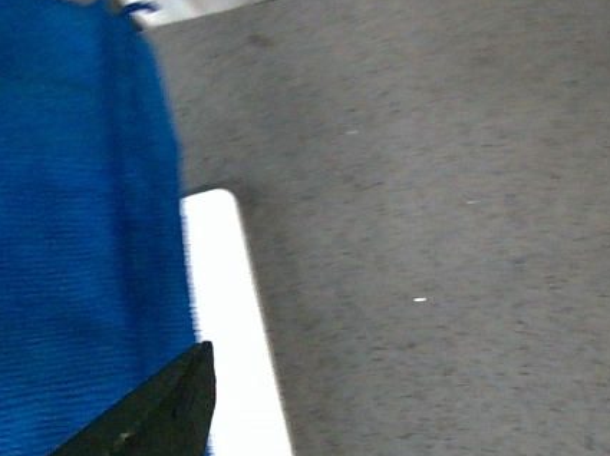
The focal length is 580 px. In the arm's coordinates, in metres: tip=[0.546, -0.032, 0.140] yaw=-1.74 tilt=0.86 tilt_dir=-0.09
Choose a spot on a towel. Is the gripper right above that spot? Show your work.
Towel: at (59, 277)
Where the gripper would land: (435, 417)
Offset right in the picture ≈ -0.119 m
Offset up in the picture ≈ 0.035 m
Picture right, in the arm's axes = (cos(yaw), sin(yaw)) = (cos(-1.74), sin(-1.74)) = (-0.168, -0.986)
Picture up, in the arm's axes = (-sin(yaw), cos(yaw)) = (0.986, -0.168)
Move = offset right × picture right + offset up × picture up = -0.119 × (-0.168, -0.986) + 0.035 × (0.986, -0.168) = (0.055, 0.111) m
Target = tip + move = (0.546, -0.032) + (0.055, 0.111) = (0.601, 0.079) m
Length of the move = √(0.055² + 0.111²) = 0.124 m
Lined up (within 0.02 m)? 0.124 ≥ 0.02, so no
